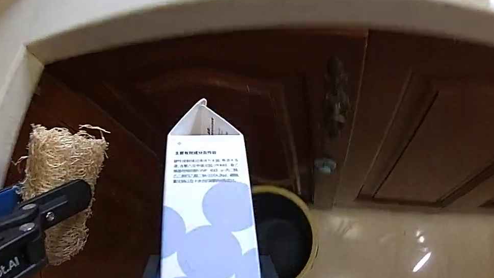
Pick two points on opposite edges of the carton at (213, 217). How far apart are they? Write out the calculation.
Actual span ≈ 3.5 cm
Edge pixels: (162, 220), (254, 216)
Span in pixels = √((254 − 162)² + (220 − 216)²) = 92 px
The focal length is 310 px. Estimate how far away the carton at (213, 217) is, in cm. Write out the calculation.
Distance = focal length × actual span ÷ span in pixels = 310 × 3.5 ÷ 92 = 11.8 cm
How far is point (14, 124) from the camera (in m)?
0.286
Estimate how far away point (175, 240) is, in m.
0.113
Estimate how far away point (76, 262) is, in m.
0.419
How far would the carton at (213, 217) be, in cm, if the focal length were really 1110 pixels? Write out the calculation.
Distance = focal length × actual span ÷ span in pixels = 1110 × 3.5 ÷ 92 = 42.2 cm
